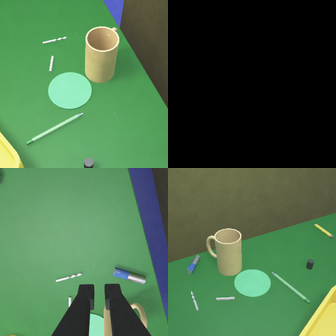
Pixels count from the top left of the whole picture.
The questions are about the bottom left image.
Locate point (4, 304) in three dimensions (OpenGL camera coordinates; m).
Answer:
(-0.194, -0.130, -0.361)

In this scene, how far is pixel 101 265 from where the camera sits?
285 mm

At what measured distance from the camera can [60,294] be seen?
0.327 meters

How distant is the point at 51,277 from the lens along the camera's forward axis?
0.313m

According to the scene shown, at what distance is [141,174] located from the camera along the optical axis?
95.7 cm

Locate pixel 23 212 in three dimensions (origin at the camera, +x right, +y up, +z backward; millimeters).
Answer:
(-110, 73, -266)

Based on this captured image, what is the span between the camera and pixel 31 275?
0.317 meters

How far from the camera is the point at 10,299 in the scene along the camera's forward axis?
35.2 centimetres

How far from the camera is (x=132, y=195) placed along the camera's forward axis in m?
0.228

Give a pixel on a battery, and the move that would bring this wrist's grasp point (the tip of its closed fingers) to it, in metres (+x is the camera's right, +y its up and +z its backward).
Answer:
(129,276), offset (0.079, -0.021, -0.168)

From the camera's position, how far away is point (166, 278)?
4.041 ft
